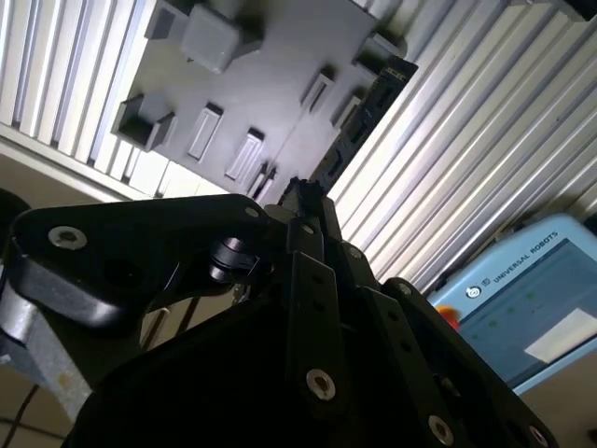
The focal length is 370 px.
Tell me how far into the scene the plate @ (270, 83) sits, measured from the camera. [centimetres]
About 34.8cm.
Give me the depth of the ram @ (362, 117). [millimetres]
About 150mm.
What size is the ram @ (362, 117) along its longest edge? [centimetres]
About 5.9cm.
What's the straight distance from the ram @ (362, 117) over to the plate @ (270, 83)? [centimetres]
About 22.2cm.
